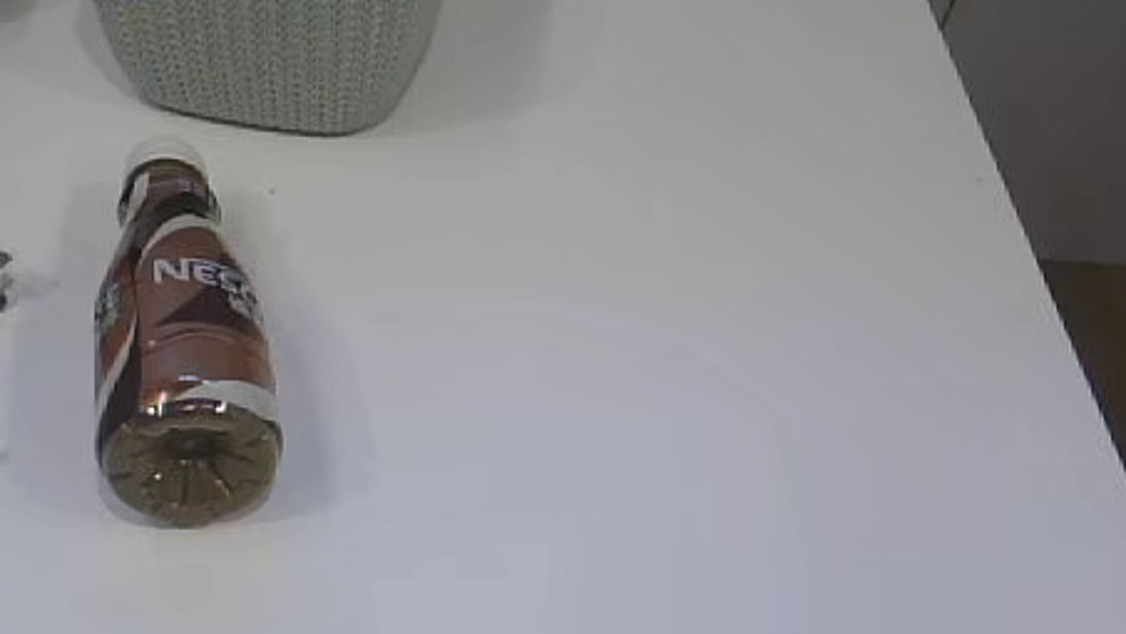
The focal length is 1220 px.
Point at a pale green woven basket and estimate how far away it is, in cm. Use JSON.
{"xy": [274, 36], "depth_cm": 49.3}
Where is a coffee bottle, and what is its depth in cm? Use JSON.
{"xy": [187, 408], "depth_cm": 36.4}
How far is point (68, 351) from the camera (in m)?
0.45
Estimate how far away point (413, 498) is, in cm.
41.8
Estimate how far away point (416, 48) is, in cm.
52.9
